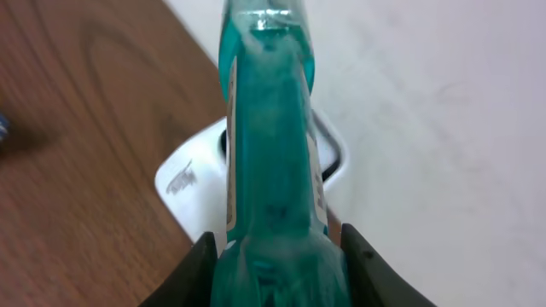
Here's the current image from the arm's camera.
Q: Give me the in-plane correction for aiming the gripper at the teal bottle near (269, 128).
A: Left: 0.000 metres, up: 0.044 metres
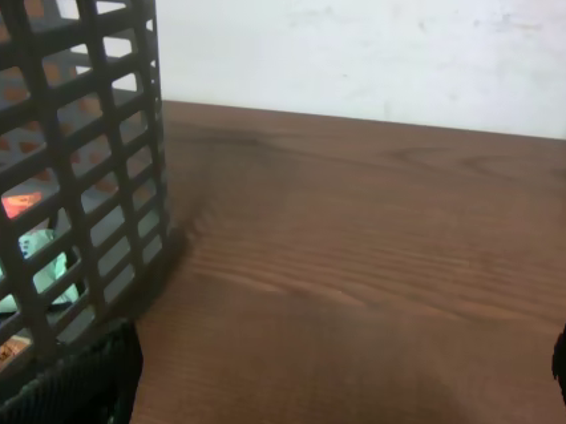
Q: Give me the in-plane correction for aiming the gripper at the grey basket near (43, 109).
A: Left: 0.124 metres, up: 0.024 metres
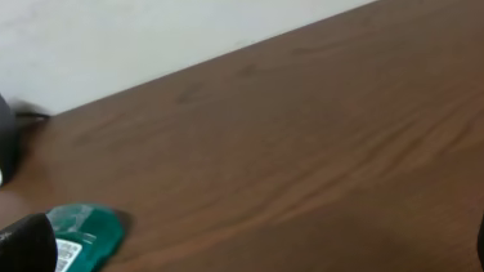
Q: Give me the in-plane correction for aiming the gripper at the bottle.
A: Left: 0.137 metres, down: 0.169 metres
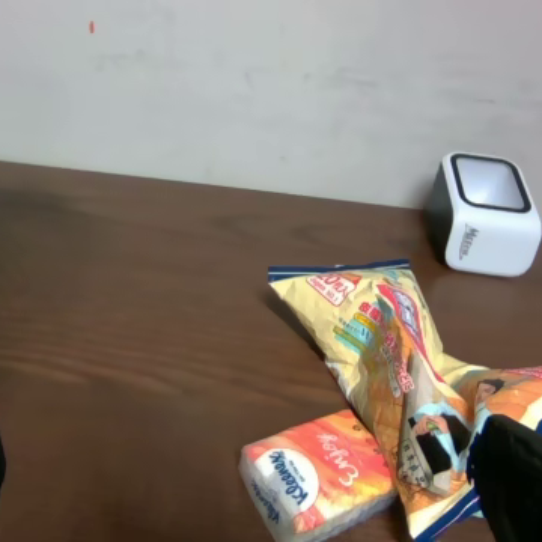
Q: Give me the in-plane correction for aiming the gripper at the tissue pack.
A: Right: 0.048 metres, down: 0.123 metres
